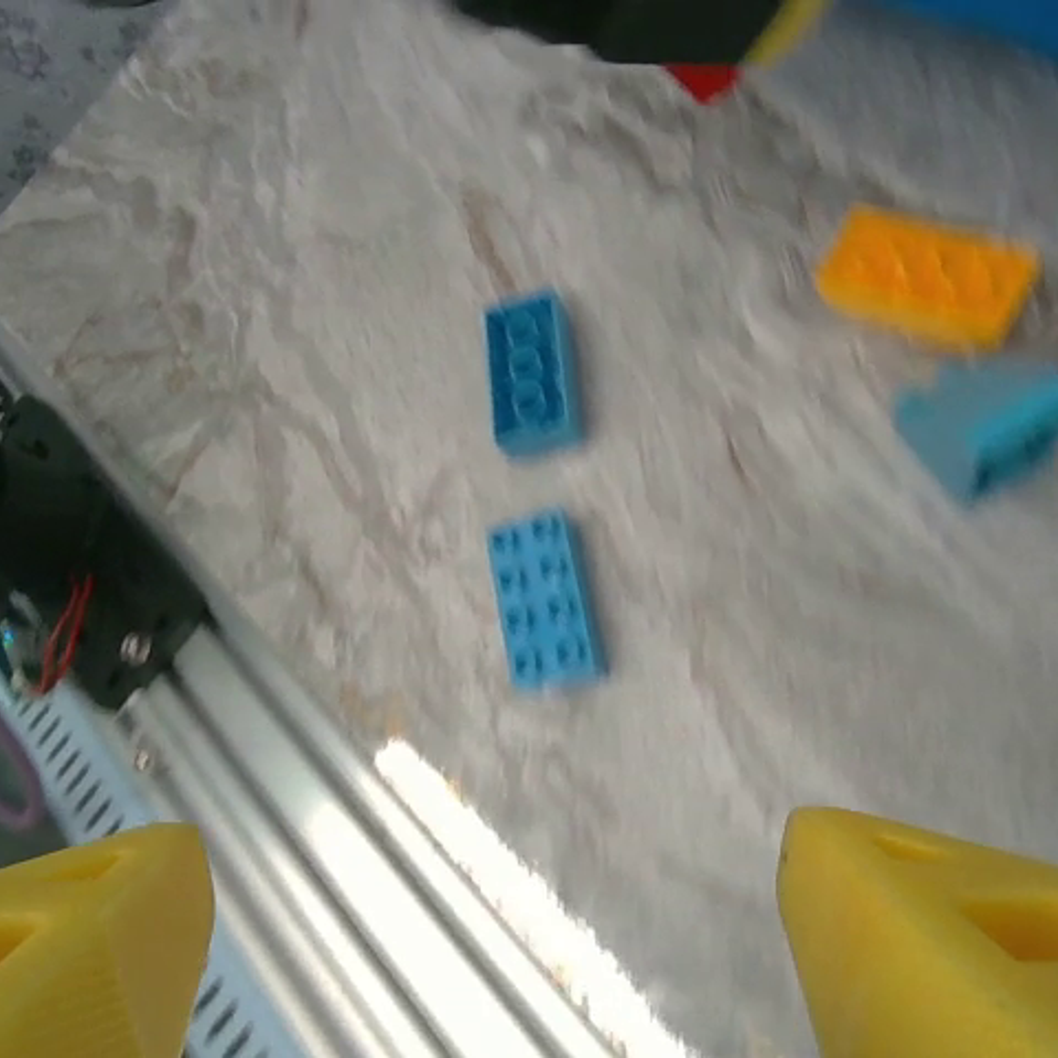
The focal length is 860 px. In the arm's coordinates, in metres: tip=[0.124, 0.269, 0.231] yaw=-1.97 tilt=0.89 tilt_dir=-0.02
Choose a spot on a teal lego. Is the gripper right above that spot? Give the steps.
Teal lego: at (986, 426)
Spot straight below the gripper: (774, 852)
Error right in the image ≈ 0.081 m
Error up in the image ≈ 0.114 m
Image right, in the arm's axes = (cos(yaw), sin(yaw)) = (cos(-1.97), sin(-1.97)) = (-0.389, -0.921)
Image up, in the arm's axes = (-sin(yaw), cos(yaw)) = (0.921, -0.389)
Move = error right × image right + error up × image up = 0.081 × (-0.389, -0.921) + 0.114 × (0.921, -0.389) = (0.073, -0.119) m
New position = tip + move = (0.124, 0.269) + (0.073, -0.119) = (0.197, 0.150) m
Length of the move = √(0.073² + (-0.119)²) = 0.140 m
Lined up (within 0.02 m)? 0.140 ≥ 0.02, so no
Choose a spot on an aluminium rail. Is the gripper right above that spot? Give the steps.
Aluminium rail: at (329, 838)
Spot straight below the gripper: (774, 852)
Error right in the image ≈ -0.168 m
Error up in the image ≈ 0.009 m
Image right, in the arm's axes = (cos(yaw), sin(yaw)) = (cos(-1.97), sin(-1.97)) = (-0.389, -0.921)
Image up, in the arm's axes = (-sin(yaw), cos(yaw)) = (0.921, -0.389)
Move = error right × image right + error up × image up = -0.168 × (-0.389, -0.921) + 0.009 × (0.921, -0.389) = (0.074, 0.151) m
New position = tip + move = (0.124, 0.269) + (0.074, 0.151) = (0.198, 0.420) m
Length of the move = √(0.074² + 0.151²) = 0.168 m
Lined up (within 0.02 m)? 0.168 ≥ 0.02, so no
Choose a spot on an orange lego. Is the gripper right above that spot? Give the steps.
Orange lego: at (926, 274)
Spot straight below the gripper: (774, 852)
Error right in the image ≈ 0.079 m
Error up in the image ≈ 0.185 m
Image right, in the arm's axes = (cos(yaw), sin(yaw)) = (cos(-1.97), sin(-1.97)) = (-0.389, -0.921)
Image up, in the arm's axes = (-sin(yaw), cos(yaw)) = (0.921, -0.389)
Move = error right × image right + error up × image up = 0.079 × (-0.389, -0.921) + 0.185 × (0.921, -0.389) = (0.140, -0.145) m
New position = tip + move = (0.124, 0.269) + (0.140, -0.145) = (0.264, 0.124) m
Length of the move = √(0.140² + (-0.145)²) = 0.202 m
Lined up (within 0.02 m)? 0.202 ≥ 0.02, so no
